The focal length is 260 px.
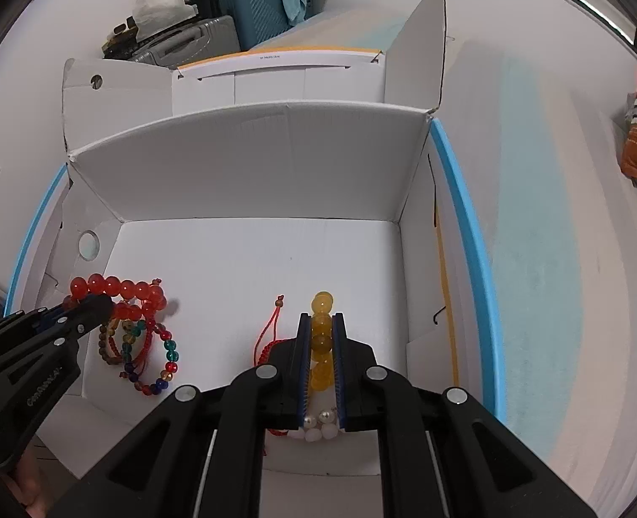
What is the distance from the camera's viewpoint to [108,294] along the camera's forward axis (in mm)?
133

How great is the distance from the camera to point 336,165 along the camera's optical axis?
18.7 centimetres

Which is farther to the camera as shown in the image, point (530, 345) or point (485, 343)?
point (530, 345)

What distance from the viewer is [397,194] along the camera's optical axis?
0.678 feet

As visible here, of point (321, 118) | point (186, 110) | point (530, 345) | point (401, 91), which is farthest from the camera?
point (186, 110)

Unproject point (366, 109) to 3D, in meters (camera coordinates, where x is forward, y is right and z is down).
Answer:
(0.142, 0.029, -0.093)

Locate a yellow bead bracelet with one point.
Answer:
(321, 334)

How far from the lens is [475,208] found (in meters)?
0.250

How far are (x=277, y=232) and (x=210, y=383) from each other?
148 mm

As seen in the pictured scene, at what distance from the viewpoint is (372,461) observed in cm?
14.7

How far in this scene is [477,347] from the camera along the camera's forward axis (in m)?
0.085

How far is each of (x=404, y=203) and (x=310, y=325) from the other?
150 millimetres

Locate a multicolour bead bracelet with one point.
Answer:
(166, 362)

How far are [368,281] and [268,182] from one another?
0.118 m

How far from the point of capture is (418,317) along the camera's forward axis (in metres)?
0.170

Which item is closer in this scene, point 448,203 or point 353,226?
point 448,203

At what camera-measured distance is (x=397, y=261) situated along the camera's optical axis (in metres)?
0.221

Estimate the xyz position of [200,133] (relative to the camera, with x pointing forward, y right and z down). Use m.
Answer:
(0.160, -0.087, -0.092)

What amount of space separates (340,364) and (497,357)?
0.059m
